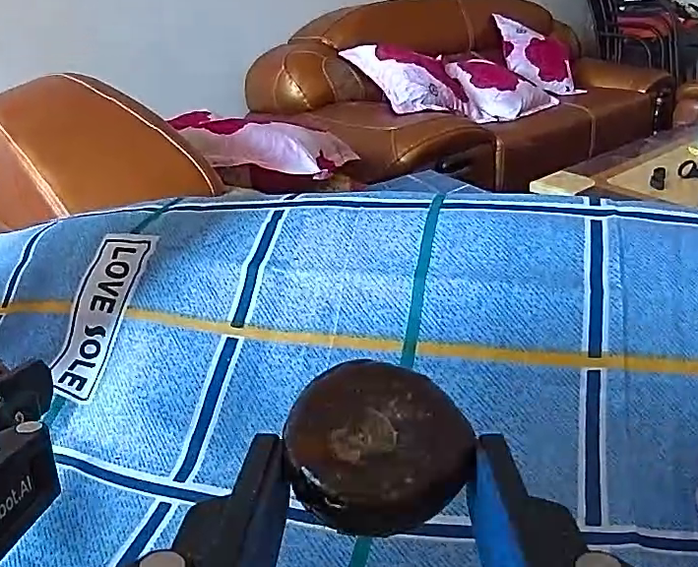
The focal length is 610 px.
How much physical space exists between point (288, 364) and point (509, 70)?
2505mm

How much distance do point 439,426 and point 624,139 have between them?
293.1 centimetres

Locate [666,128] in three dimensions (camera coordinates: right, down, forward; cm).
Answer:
(173.9, -86.5, 293.5)

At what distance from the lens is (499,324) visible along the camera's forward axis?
25.2cm

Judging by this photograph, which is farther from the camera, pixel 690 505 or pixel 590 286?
pixel 590 286

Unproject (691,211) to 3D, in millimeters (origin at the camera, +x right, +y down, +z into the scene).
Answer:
(169, -36, 263)

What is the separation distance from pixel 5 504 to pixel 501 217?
0.238 meters

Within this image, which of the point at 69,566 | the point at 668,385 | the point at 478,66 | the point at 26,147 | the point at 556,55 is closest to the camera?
the point at 69,566

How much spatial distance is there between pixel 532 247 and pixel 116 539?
213mm

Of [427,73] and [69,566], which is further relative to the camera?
[427,73]

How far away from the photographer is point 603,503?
0.631 ft

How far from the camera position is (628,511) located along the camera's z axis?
7.39 inches

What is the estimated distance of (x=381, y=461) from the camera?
0.357 feet

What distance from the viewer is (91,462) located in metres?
0.231

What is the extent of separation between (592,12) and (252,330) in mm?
4053

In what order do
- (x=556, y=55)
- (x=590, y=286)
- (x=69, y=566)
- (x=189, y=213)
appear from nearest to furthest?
1. (x=69, y=566)
2. (x=590, y=286)
3. (x=189, y=213)
4. (x=556, y=55)

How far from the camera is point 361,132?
74.89 inches

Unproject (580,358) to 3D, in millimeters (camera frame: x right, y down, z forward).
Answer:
(96, 31, 237)

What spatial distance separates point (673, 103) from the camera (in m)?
2.943

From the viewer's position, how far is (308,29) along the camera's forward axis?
2.446m

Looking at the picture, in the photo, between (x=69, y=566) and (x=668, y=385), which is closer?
(x=69, y=566)

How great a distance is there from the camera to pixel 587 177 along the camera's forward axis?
1.444 meters

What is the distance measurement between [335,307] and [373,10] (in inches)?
99.86
